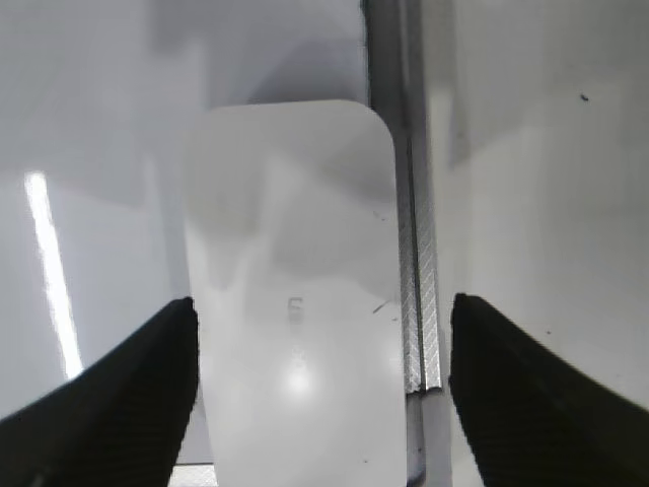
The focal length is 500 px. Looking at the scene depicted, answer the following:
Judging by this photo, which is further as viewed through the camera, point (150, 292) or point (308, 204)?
point (150, 292)

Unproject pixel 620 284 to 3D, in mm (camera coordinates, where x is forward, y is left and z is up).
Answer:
(183, -107, -22)

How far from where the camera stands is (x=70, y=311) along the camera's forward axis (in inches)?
7.52

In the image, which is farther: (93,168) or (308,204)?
(93,168)

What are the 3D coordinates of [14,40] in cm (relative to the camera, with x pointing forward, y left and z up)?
(17.1, 10.7, 6.3)

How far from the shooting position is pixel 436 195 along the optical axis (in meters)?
0.178

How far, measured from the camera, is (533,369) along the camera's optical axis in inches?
3.22

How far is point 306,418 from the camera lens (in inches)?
6.09

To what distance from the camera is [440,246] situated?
182 mm

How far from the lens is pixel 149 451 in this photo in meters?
0.088

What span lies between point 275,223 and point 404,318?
66 mm

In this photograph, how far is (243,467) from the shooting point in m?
0.159

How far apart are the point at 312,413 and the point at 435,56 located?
12.3cm

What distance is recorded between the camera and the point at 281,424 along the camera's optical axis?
15.5 cm

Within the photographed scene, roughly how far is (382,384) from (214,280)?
6.0cm

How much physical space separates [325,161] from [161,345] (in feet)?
0.237

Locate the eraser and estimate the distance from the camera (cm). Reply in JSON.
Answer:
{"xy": [294, 304], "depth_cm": 14.8}
